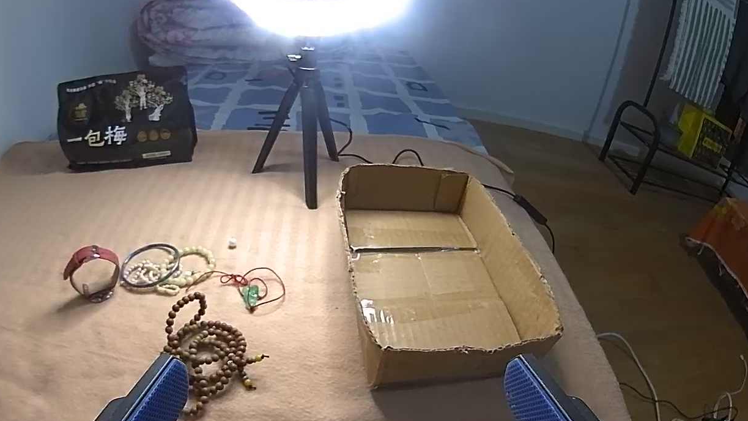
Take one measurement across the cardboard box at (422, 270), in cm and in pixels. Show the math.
Physical size ≈ 18.0 cm
Edges: (352, 283), (527, 253)
Size in the image = sqrt((527 - 352)^2 + (283 - 253)^2) = 178 px
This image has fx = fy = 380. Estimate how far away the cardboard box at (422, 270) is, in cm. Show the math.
Depth = focal length * physical size / size in the image = 380 * 18.0 / 178 = 38.4 cm
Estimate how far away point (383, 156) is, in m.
0.60
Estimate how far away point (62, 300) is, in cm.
31.3
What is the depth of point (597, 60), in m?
1.46
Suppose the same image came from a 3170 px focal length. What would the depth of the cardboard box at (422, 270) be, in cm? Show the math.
Depth = focal length * physical size / size in the image = 3170 * 18.0 / 178 = 320.6 cm
